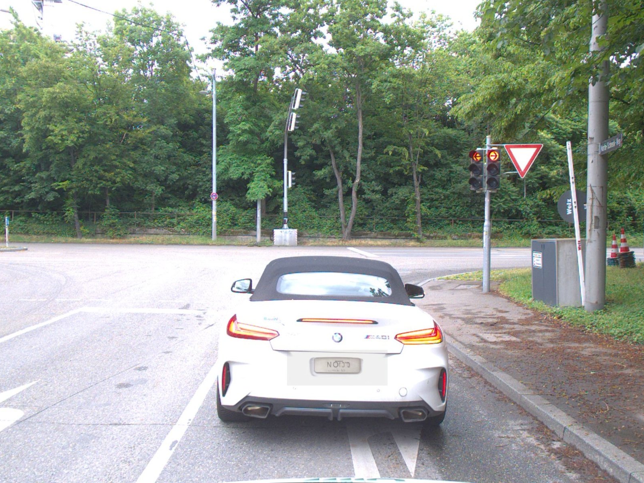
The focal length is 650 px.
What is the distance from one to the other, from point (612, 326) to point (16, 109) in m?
35.4

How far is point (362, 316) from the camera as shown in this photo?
4629 millimetres

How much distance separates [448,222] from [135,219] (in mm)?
19826

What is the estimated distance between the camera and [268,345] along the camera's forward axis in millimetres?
4633

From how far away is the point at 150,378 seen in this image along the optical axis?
6.78 metres

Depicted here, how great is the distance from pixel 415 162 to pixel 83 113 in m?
21.0

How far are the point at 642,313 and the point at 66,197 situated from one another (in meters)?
36.7

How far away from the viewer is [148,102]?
3932cm

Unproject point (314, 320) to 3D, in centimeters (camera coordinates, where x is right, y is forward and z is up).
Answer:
(-6, 463, -54)

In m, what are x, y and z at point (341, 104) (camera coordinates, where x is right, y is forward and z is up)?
(1.20, 40.65, 8.16)

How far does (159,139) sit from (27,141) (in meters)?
8.21

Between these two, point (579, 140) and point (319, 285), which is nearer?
point (319, 285)

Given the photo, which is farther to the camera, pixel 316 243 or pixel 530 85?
pixel 316 243

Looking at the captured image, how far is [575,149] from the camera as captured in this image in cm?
4240

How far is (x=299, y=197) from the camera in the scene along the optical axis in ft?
135

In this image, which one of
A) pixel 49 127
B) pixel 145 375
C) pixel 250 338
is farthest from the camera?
pixel 49 127

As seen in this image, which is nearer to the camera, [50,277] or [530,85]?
[530,85]

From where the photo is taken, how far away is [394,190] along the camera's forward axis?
41.1m

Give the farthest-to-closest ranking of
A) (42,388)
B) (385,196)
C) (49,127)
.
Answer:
(385,196), (49,127), (42,388)

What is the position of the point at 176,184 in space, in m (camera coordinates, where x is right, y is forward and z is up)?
(-9.68, 43.24, 3.60)

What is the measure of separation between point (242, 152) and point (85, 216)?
10739 millimetres

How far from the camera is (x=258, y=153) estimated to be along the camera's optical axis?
4120 centimetres

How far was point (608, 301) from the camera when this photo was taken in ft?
40.4
